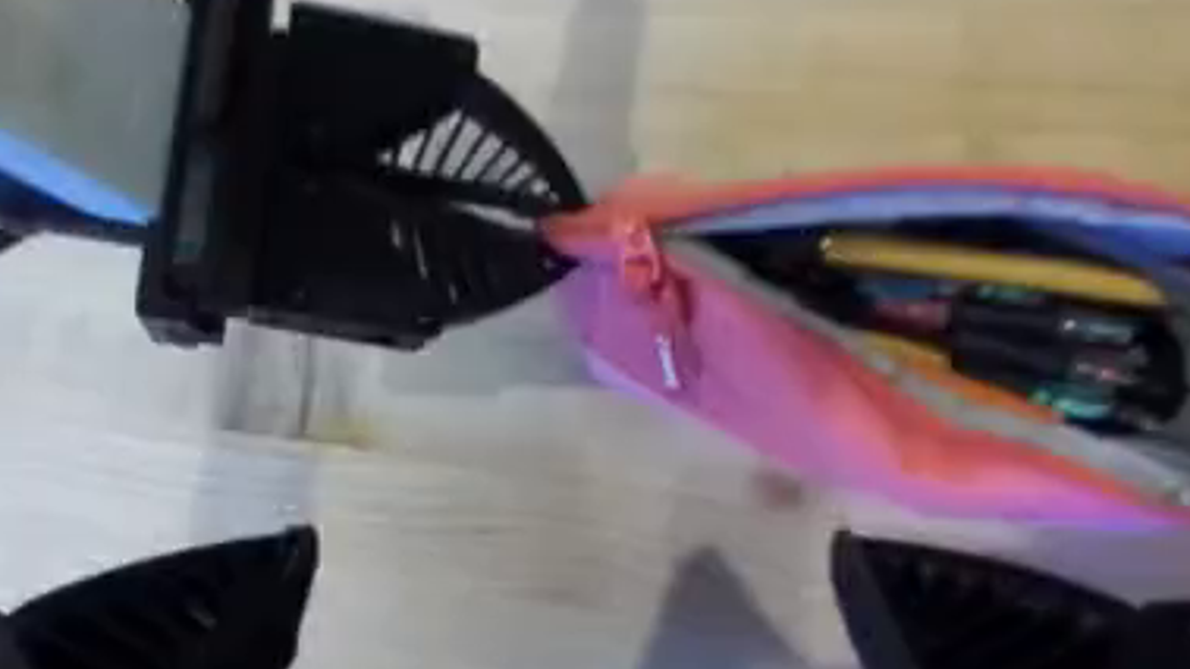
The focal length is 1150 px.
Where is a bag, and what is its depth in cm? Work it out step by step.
Location: (714, 331)
Edges: (930, 511), (948, 169)
Span in the image = sqrt((948 - 930)^2 + (511 - 169)^2) = 342 px
Actual span ≈ 9.2 cm
Distance from the camera = focal length * actual span / span in the image = 1150 * 9.2 / 342 = 30.9 cm
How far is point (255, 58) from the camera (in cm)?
29.6
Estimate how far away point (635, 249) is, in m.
0.32
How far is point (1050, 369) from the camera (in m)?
0.34
